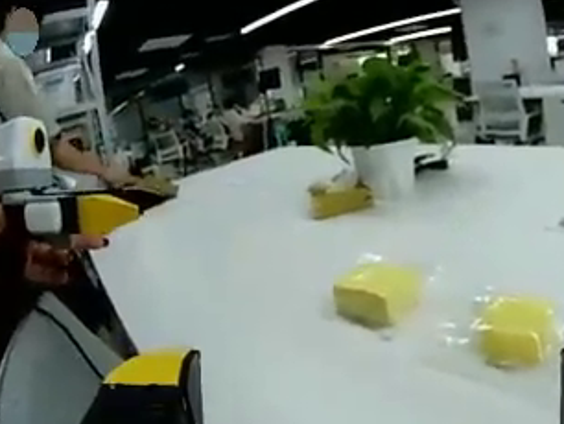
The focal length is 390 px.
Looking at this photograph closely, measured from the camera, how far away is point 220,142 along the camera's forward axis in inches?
238.52

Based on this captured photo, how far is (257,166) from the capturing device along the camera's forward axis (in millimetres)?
1736

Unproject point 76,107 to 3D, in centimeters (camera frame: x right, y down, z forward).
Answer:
(-126.7, -57.2, 204.7)

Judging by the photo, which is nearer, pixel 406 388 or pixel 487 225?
pixel 406 388

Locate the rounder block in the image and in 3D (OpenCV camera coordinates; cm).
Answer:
[518,330], at (20.7, 11.4, 29.4)

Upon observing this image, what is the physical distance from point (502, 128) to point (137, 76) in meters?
5.428

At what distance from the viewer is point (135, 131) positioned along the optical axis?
19.469ft

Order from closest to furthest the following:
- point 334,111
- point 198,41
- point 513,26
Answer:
point 334,111, point 513,26, point 198,41

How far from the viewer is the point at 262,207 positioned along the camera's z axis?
105.7 cm

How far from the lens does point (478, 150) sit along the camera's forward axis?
1139mm

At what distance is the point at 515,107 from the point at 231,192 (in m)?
2.845

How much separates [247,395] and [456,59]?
589.4 cm

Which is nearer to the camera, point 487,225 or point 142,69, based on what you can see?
point 487,225

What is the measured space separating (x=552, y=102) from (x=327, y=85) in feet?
8.868

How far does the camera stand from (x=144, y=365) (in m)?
0.102

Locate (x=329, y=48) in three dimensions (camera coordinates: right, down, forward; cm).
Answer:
(63.8, -248.0, 554.8)

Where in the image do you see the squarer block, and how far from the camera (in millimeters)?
[378, 292], 423 millimeters

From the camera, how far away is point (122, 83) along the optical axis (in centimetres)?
580.4

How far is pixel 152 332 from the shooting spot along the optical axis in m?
0.535
